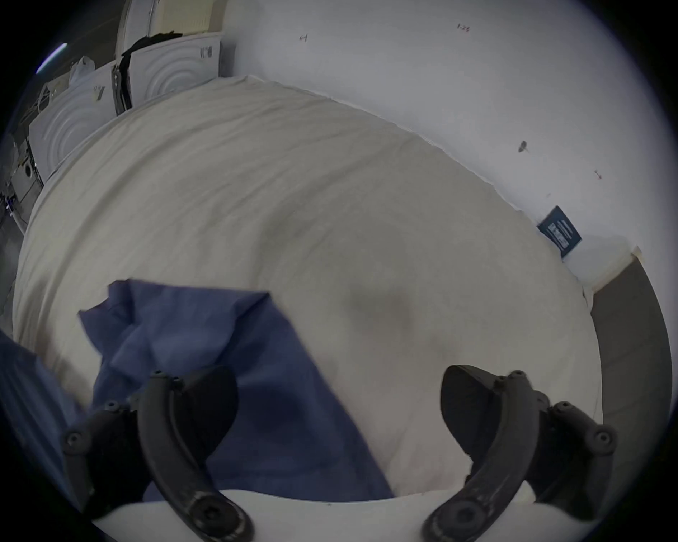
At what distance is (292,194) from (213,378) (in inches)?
7.49

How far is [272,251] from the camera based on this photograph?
0.17 metres

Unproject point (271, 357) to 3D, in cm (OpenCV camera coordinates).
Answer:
(-4.4, 5.6, 12.1)

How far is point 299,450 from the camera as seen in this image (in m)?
0.09

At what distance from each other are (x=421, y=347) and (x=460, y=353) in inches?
1.69

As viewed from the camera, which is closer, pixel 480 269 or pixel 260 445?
pixel 260 445

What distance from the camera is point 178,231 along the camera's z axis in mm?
153

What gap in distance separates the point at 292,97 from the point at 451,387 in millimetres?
747

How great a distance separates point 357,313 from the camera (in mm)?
153

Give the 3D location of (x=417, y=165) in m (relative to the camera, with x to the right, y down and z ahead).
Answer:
(0.155, -0.210, 0.352)

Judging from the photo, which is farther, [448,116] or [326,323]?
[448,116]

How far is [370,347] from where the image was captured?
0.463 ft

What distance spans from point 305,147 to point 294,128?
0.10m

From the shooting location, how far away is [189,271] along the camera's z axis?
13.7cm

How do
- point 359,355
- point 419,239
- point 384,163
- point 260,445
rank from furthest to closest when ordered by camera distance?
point 384,163, point 419,239, point 359,355, point 260,445

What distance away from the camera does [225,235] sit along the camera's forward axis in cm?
16.3

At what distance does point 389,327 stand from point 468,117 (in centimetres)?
72.3

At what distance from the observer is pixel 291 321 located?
0.455 feet

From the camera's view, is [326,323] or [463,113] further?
[463,113]

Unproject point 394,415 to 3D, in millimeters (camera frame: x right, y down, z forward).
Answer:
(39, 102, 116)

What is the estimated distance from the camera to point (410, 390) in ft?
0.42

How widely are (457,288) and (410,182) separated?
0.19 metres

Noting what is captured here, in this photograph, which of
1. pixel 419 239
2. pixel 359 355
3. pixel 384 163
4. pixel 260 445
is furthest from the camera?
pixel 384 163
